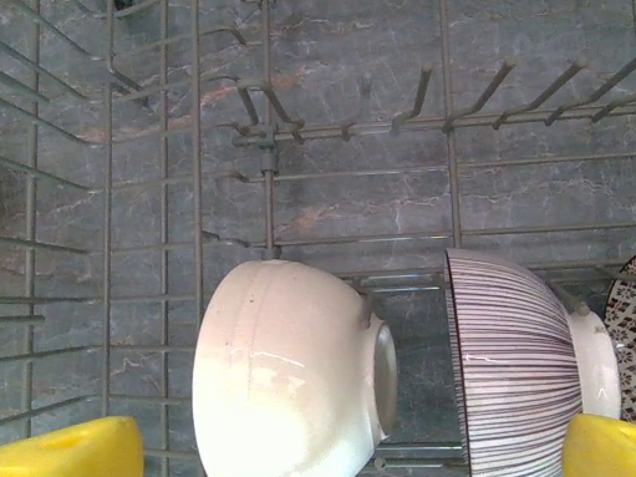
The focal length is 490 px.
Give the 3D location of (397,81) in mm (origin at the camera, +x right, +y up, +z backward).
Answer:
(54, 105, -327)

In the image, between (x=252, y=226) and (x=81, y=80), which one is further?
(x=81, y=80)

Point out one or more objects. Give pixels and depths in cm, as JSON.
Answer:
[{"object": "white bowl", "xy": [284, 386], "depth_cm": 18.2}, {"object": "striped bowl", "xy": [513, 386], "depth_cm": 15.2}]

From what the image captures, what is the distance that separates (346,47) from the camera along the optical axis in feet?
1.106

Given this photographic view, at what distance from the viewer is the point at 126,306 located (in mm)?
337

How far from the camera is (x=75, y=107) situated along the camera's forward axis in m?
0.368

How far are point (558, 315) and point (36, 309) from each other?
0.335 meters

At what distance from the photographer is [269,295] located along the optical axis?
0.660 ft

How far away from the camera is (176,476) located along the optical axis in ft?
1.026

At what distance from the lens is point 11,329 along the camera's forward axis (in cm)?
35.0

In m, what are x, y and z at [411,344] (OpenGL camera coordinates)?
(0.058, -0.066, -0.299)

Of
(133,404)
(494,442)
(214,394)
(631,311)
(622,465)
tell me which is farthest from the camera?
(133,404)

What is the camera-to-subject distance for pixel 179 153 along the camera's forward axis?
0.347 meters

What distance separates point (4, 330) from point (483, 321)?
13.25 inches

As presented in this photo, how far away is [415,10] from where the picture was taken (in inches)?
13.08

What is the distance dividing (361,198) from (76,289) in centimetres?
20.7

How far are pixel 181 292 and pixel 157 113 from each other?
5.05 inches

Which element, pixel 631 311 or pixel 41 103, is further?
pixel 41 103
